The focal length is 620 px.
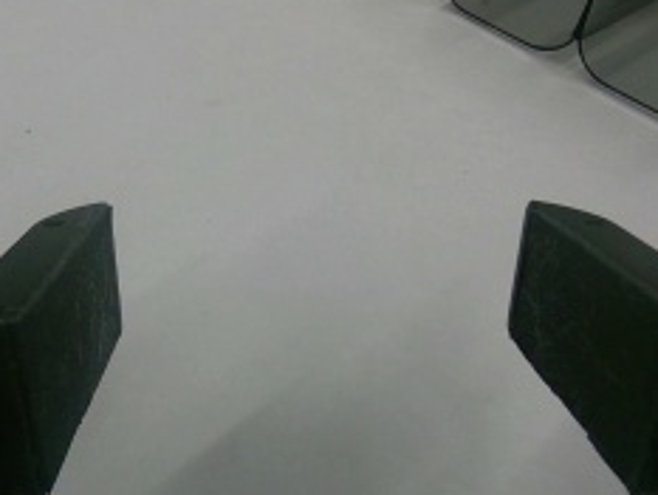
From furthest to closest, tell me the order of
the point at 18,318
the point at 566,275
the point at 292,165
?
the point at 292,165
the point at 566,275
the point at 18,318

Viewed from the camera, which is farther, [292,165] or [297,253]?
[292,165]

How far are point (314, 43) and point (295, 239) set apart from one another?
0.315 ft

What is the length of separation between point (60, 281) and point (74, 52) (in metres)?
0.16

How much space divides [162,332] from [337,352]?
4.0cm

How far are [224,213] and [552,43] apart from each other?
5.53 inches

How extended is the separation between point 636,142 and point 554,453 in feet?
0.37

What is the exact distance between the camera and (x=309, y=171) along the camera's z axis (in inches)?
6.96

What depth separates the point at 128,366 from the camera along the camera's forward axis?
0.13 m

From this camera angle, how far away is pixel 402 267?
0.16 meters

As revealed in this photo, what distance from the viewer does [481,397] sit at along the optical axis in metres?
0.13

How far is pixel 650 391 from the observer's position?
3.03 inches

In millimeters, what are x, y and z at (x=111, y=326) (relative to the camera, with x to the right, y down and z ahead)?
(-37, 13, 101)

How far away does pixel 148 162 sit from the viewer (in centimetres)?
17.5

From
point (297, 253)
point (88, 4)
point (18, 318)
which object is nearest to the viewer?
point (18, 318)

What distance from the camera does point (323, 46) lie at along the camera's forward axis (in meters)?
0.22

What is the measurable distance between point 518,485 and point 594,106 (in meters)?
0.14

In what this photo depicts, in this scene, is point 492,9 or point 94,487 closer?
point 94,487

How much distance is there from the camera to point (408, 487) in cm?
11.8

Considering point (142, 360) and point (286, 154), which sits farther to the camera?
point (286, 154)

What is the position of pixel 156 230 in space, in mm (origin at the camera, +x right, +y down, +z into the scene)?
(-45, -4, 158)

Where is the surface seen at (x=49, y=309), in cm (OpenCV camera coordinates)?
(-3.6, 0.8, 7.5)

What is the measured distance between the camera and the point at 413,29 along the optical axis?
23.4cm
